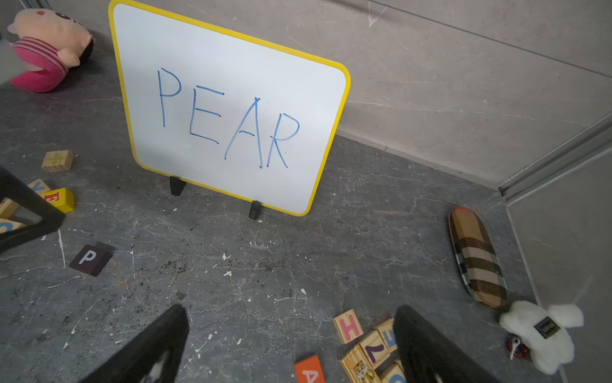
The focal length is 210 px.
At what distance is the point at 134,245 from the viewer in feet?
1.012

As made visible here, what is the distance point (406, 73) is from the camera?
412mm

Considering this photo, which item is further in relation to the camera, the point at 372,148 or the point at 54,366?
the point at 372,148

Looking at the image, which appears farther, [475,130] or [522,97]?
[475,130]

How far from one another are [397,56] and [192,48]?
0.349m

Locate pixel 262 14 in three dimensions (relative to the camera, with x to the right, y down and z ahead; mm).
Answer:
(-61, -310, 402)

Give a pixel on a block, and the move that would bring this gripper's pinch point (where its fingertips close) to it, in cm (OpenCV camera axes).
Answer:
[309,371], offset (1.7, 14.9, 15.9)

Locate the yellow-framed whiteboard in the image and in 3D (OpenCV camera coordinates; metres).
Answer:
[231, 109], at (-0.085, -0.103, 0.287)

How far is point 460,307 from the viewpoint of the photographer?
13.36 inches

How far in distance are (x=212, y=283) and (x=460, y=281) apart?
1.317ft

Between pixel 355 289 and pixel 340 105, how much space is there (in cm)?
24.9

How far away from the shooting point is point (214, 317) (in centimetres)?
28.0

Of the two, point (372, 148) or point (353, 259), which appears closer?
point (353, 259)

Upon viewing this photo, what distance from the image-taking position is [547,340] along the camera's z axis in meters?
0.295

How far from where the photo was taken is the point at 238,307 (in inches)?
11.40

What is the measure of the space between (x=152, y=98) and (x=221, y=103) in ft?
0.329

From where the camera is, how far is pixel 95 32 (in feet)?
1.710

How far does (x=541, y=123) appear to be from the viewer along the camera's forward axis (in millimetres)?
415

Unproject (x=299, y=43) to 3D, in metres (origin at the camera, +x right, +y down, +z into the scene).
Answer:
(0.008, -0.271, 0.421)
